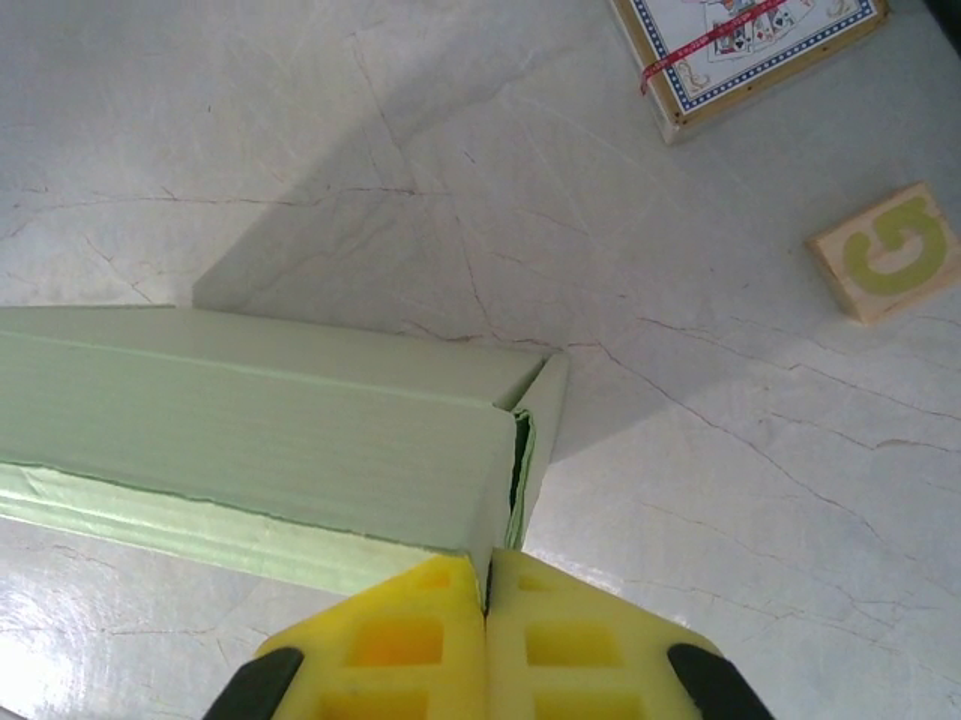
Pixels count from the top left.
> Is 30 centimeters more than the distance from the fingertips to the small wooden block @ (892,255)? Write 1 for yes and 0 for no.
1
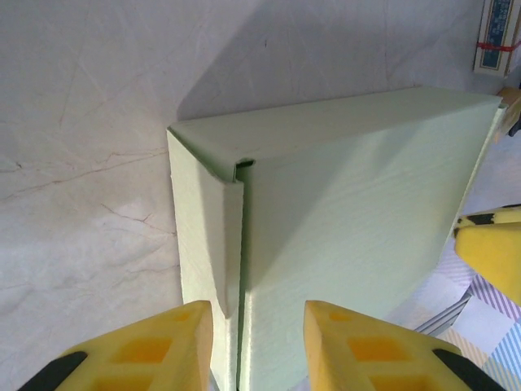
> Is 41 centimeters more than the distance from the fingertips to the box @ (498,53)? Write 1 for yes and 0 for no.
1
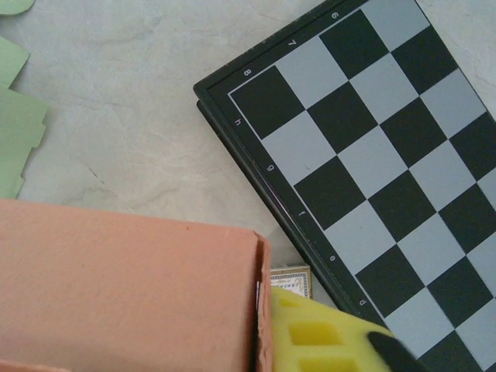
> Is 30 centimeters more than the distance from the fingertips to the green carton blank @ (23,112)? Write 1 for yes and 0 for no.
1
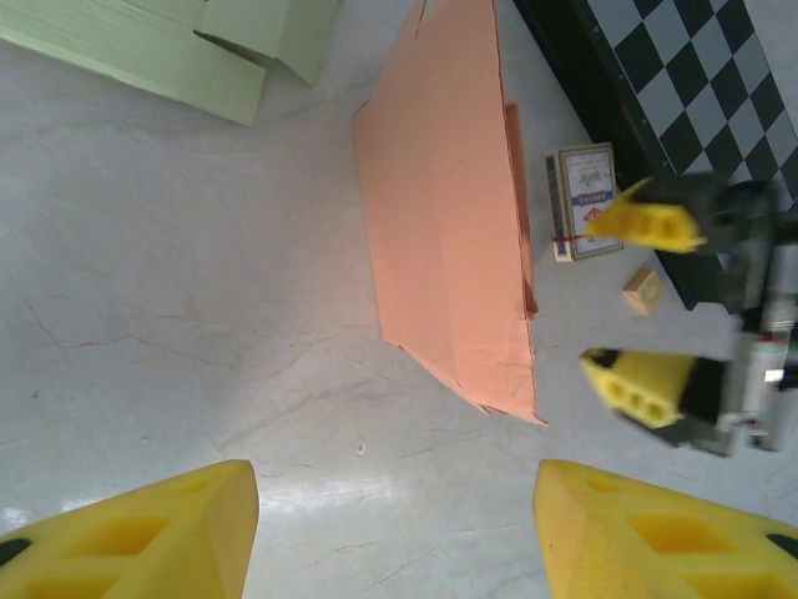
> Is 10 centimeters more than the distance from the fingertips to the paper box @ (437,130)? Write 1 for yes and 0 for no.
0
